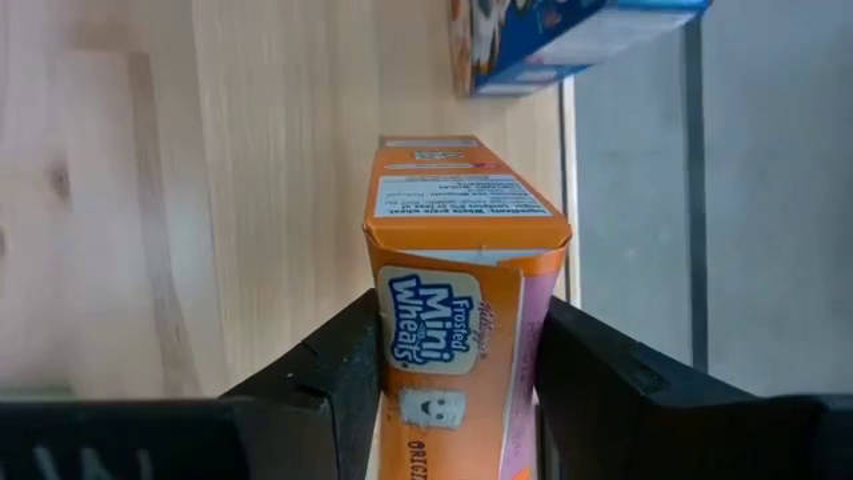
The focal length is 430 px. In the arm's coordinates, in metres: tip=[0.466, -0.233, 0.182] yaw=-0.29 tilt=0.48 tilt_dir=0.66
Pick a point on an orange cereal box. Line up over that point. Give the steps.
Orange cereal box: pixel (459, 254)
Where the gripper would land: (466, 309)
Gap right in the picture ~ -0.012 m
Gap up in the picture ~ 0.014 m
Picture right, in the arm's axes = (cos(yaw), sin(yaw)) = (cos(-0.29), sin(-0.29)) = (0.958, -0.286)
Picture up, in the arm's axes = (-sin(yaw), cos(yaw)) = (0.286, 0.958)
Move = gap right * picture right + gap up * picture up = -0.012 * (0.958, -0.286) + 0.014 * (0.286, 0.958) = (-0.007, 0.017) m
New position = tip + move = (0.466, -0.233) + (-0.007, 0.017) = (0.459, -0.216) m
Distance to move = sqrt((-0.007)**2 + 0.017**2) = 0.018 m
Lined up before moving (within 0.02 m)? 0.018 < 0.02, so yes
